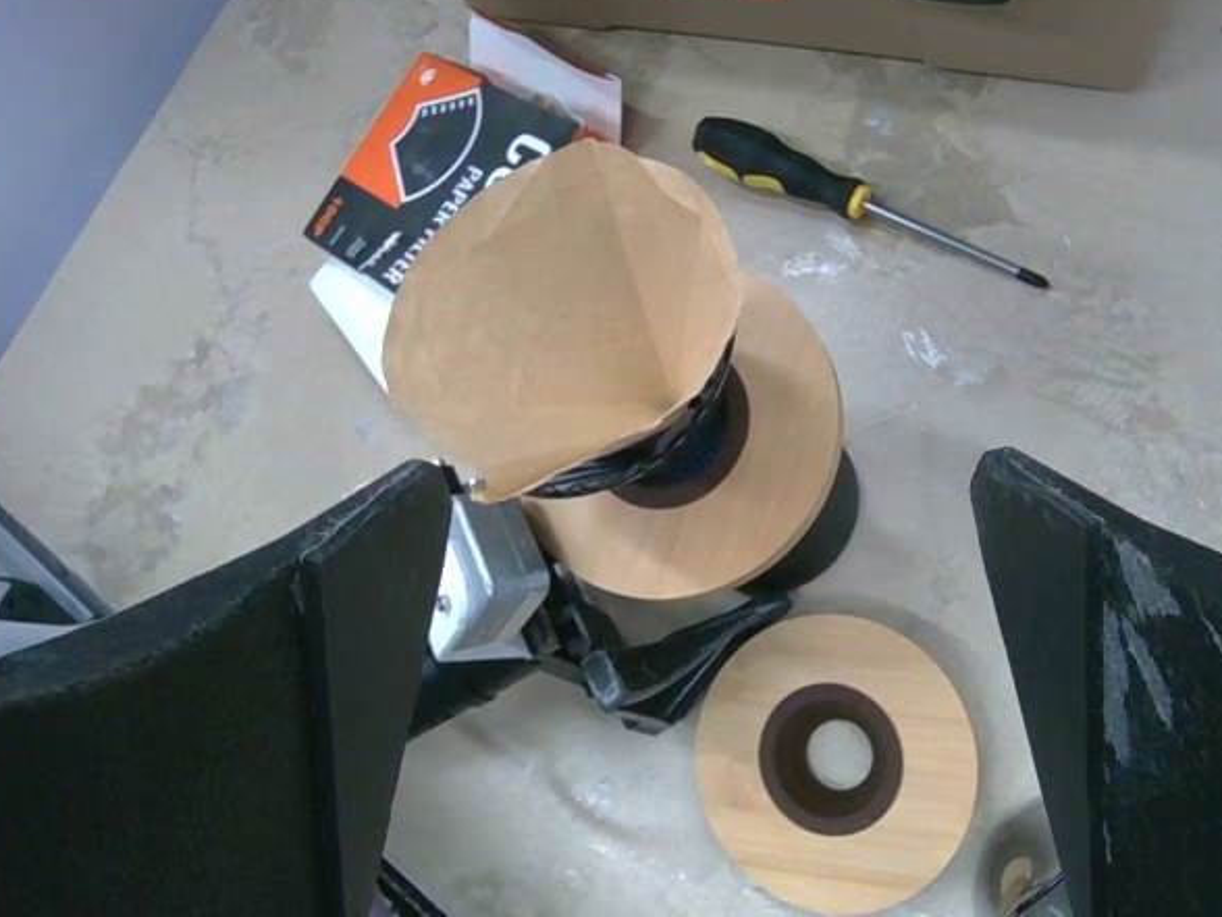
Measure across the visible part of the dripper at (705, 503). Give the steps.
True size ~ 10.2 cm
Opposite edges: (617, 593), (834, 373)
Size in the image = sqrt((834 - 617)**2 + (593 - 373)**2) = 309 px
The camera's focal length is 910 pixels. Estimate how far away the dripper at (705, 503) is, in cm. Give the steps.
Depth = focal length * true size / size in the image = 910 * 10.2 / 309 = 30.0 cm
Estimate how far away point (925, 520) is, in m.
0.415
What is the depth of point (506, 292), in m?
0.253
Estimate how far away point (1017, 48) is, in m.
0.429
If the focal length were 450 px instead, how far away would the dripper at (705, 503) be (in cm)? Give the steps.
Depth = focal length * true size / size in the image = 450 * 10.2 / 309 = 14.9 cm
